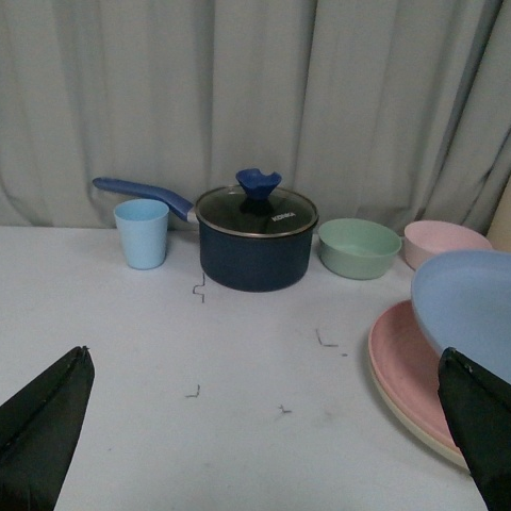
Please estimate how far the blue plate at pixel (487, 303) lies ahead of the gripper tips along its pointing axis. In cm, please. 27.2 centimeters.
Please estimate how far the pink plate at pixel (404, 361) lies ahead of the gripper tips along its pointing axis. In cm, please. 25.3 centimeters.
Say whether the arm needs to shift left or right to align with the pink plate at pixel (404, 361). Right.
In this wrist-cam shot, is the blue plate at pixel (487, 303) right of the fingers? Yes.
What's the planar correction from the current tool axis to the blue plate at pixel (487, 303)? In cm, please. 26.5 centimeters right; 18.2 centimeters down.
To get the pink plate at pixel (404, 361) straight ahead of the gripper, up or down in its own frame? Down.
